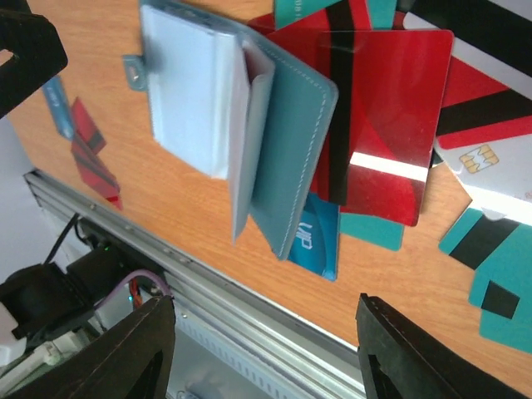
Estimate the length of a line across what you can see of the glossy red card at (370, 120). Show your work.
True size ≈ 8.7 cm
Edges: (353, 212), (388, 31)
Size in pixels = √((388 − 353)² + (212 − 31)²) = 184 px
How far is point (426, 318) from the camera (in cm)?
18.7
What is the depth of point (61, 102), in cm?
35.2
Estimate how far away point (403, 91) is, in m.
0.130
